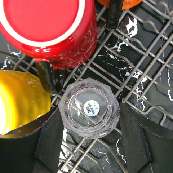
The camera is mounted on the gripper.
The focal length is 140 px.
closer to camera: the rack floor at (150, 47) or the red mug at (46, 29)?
The red mug is closer to the camera.
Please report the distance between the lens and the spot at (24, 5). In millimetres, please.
112 mm from the camera.
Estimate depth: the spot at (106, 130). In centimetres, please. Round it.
Approximately 13 cm.
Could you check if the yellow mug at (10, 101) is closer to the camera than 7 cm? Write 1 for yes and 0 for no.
0
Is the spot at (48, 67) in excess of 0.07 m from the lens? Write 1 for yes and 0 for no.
1
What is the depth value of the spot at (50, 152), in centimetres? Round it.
It's 9 cm away.
